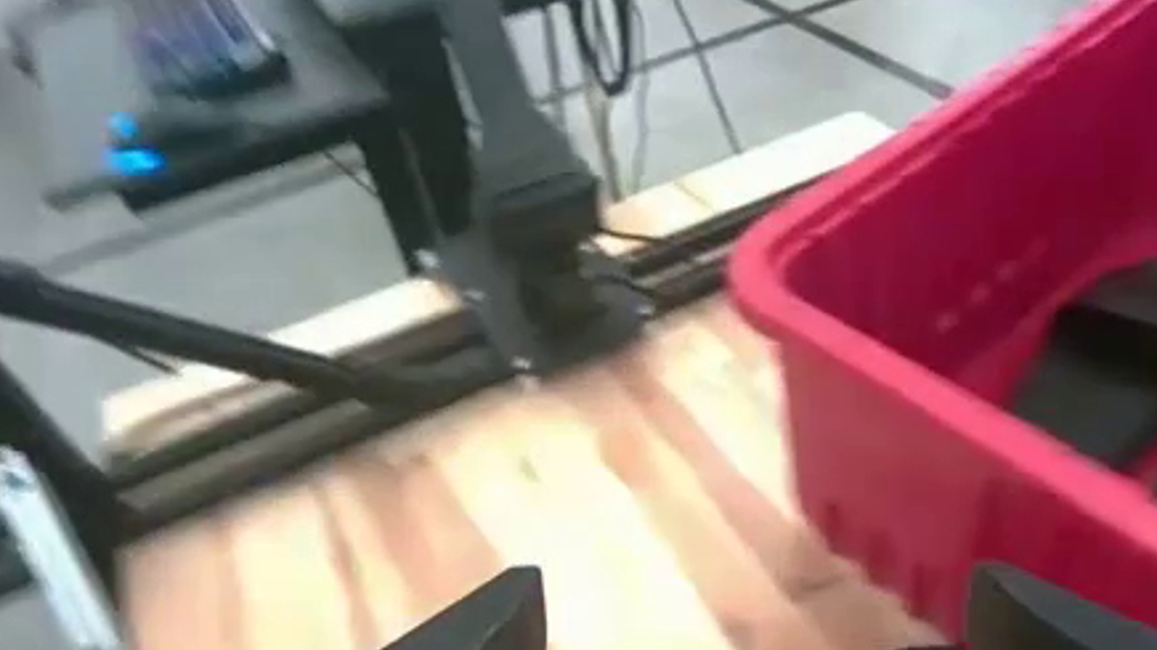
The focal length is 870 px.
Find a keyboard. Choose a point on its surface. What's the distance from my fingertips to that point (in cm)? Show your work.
Where the fingertips would meet: pixel (760, 593), depth ≈ 10.9 cm
Keyboard: pixel (205, 54), depth ≈ 97.9 cm
Forward = object depth − fingertip depth = 97.9 − 10.9 = 87.0 cm
Right of the fingertips ≈ -54.8 cm
Down from the fingertips ≈ -46.6 cm
Total distance = √(forward² + right² + down²) = √(87.0² + (-54.8)² + (-46.6)²) = 112.9 cm
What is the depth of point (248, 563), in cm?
58.2
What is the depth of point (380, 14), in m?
0.906
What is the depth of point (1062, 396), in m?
0.546
